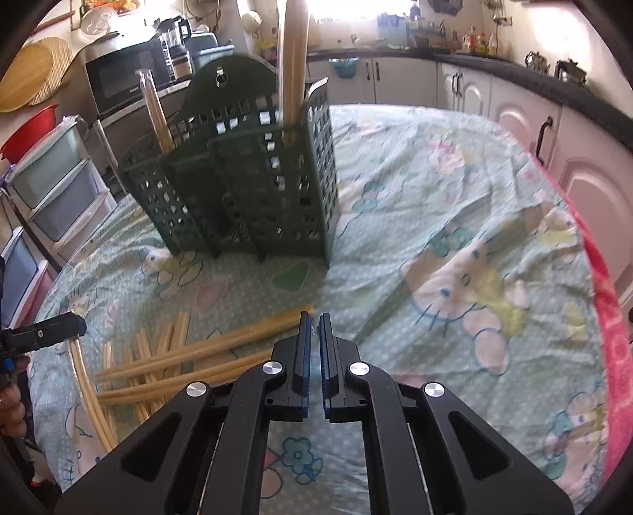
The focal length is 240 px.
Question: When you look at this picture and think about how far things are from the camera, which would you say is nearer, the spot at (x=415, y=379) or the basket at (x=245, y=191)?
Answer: The spot at (x=415, y=379)

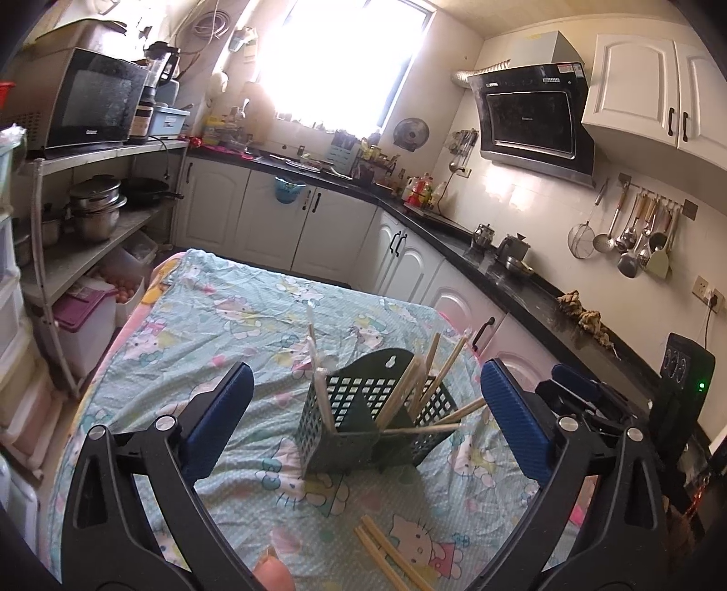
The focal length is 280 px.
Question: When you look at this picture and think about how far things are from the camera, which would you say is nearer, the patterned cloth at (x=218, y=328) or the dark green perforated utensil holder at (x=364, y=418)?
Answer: The dark green perforated utensil holder

